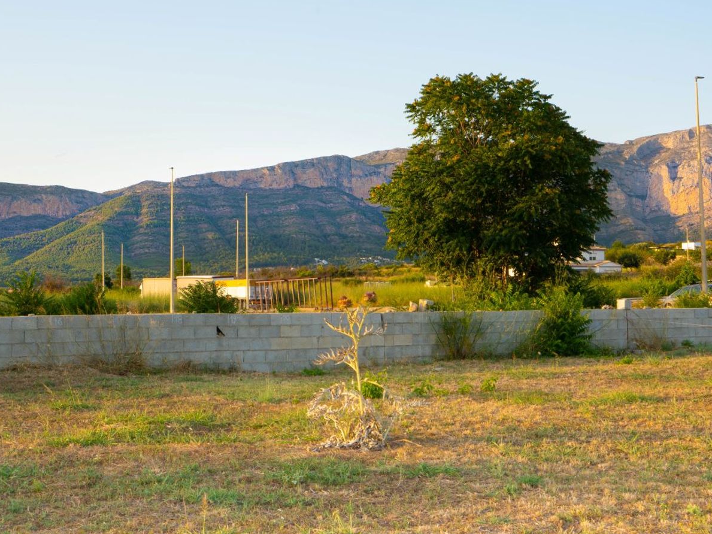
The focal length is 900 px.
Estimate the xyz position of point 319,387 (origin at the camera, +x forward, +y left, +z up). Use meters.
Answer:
(12.82, 0.51, -1.70)

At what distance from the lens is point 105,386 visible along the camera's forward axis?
1288 centimetres

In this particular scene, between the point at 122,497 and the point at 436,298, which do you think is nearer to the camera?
the point at 122,497

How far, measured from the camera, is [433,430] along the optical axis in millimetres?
9003

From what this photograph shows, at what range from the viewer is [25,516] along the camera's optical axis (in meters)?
5.80

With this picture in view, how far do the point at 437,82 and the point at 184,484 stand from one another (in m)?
21.2

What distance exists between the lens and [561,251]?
24861mm

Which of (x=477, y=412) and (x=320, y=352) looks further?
(x=320, y=352)

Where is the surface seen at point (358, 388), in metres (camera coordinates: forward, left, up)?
(8.69, -0.03, -1.16)

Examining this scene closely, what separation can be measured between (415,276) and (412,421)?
42358 mm

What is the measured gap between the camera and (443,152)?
2562cm

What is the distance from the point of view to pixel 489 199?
2478 cm

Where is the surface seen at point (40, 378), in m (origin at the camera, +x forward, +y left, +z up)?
(13.45, 4.64, -1.63)

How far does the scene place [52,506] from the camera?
19.9 feet

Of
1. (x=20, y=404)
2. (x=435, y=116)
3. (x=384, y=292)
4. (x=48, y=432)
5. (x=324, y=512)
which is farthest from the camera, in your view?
(x=384, y=292)

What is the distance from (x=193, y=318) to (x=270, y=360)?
5.15ft

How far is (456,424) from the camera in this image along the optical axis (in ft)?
30.8

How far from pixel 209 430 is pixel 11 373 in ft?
19.4

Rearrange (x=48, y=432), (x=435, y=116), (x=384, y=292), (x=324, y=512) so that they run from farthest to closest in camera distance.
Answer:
(x=384, y=292) → (x=435, y=116) → (x=48, y=432) → (x=324, y=512)

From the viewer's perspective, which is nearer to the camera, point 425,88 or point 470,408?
point 470,408

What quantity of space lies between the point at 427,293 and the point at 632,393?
1880 cm

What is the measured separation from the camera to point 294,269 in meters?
74.0

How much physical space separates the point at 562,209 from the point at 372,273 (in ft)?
143
